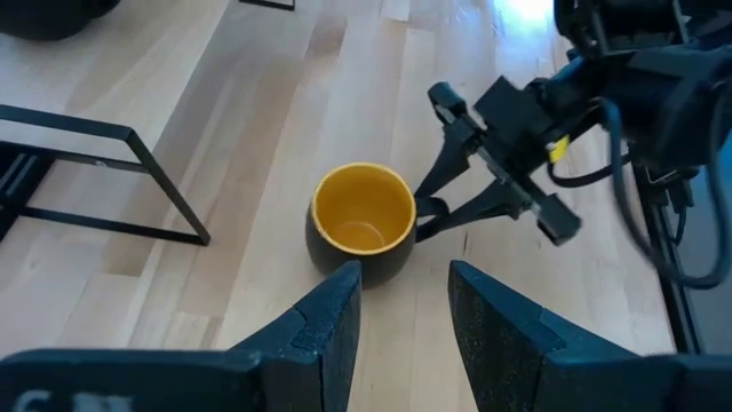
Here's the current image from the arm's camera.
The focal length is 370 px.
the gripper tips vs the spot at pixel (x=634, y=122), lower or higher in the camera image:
lower
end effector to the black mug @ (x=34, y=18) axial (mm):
212
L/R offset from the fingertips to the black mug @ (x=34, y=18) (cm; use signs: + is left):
+26.3
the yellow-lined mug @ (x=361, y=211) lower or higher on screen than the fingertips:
higher
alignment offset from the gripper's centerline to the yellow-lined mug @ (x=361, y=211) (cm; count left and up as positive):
[+1.8, -6.8]
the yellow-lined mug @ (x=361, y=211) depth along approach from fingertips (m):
0.239
